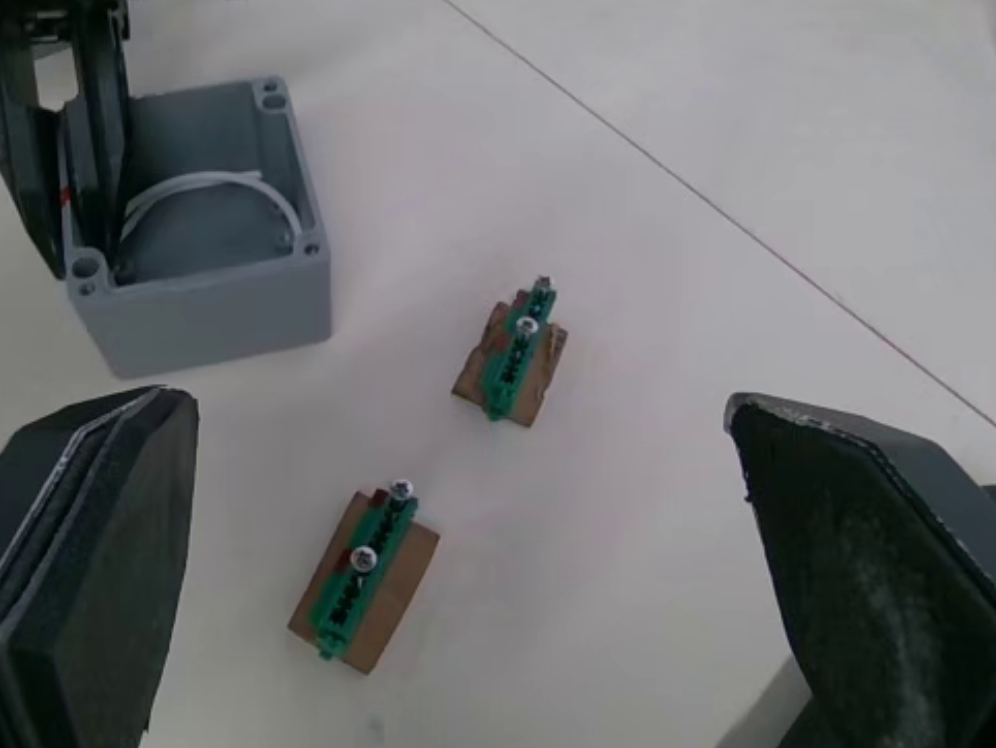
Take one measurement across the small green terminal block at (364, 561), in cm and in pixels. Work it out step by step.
Real size ≈ 4.6 cm
Edge pixels: (320, 649), (405, 481)
Apparent size = sqrt((405 - 320)^2 + (649 - 481)^2) = 188 px
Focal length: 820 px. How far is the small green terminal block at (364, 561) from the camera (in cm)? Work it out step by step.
Depth = focal length * real size / apparent size = 820 * 4.6 / 188 = 20.1 cm
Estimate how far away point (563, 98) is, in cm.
32.9
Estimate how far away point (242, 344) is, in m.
0.242
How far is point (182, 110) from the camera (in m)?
0.259
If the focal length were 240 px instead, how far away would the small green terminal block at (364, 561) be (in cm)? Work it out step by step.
Depth = focal length * real size / apparent size = 240 * 4.6 / 188 = 5.9 cm
